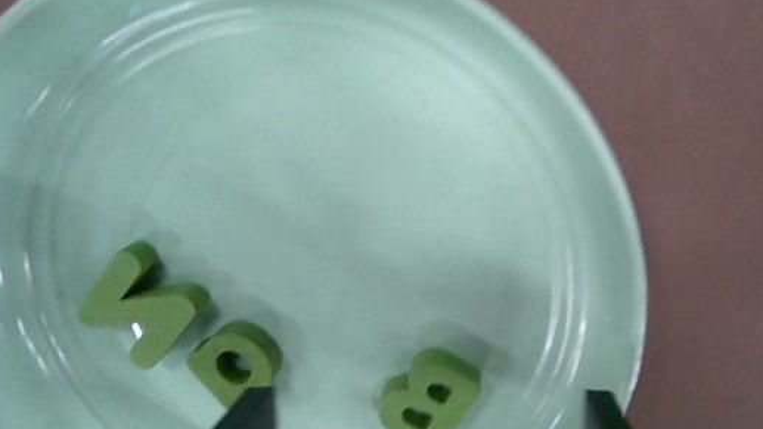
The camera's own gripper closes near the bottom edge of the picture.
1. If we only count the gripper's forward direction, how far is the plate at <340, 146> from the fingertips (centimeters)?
About 0.7 centimeters.
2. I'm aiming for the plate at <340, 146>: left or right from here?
Should be left.
